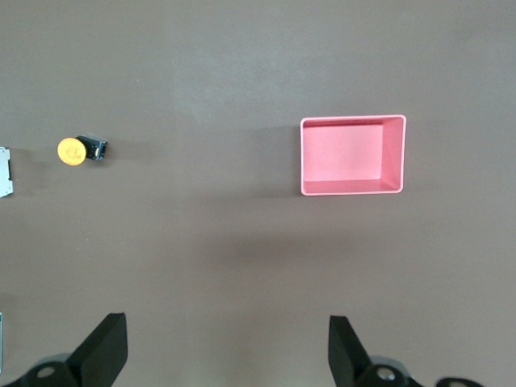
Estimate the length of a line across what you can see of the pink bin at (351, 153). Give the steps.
True span ≈ 15.0 cm
Edges: (301, 156), (403, 153)
Span in pixels = √((403 - 301)² + (156 - 153)²) = 102 px
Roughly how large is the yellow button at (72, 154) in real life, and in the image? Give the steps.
True span ≈ 3.7 cm
Edges: (72, 138), (72, 165)
Span in pixels = 165 - 138 = 27 px
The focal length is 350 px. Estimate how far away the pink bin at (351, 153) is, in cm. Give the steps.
Distance = focal length × true span / span in pixels = 350 × 15.0 / 102 = 51.5 cm
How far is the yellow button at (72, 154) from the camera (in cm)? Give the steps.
Distance = focal length × true span / span in pixels = 350 × 3.7 / 27 = 48.0 cm
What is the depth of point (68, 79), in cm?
53.8
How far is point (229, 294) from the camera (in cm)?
60.1
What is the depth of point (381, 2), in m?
0.50
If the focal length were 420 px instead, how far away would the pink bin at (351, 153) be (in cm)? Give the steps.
Distance = focal length × true span / span in pixels = 420 × 15.0 / 102 = 61.8 cm
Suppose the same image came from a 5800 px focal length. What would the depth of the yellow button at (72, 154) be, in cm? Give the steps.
Distance = focal length × true span / span in pixels = 5800 × 3.7 / 27 = 794.8 cm
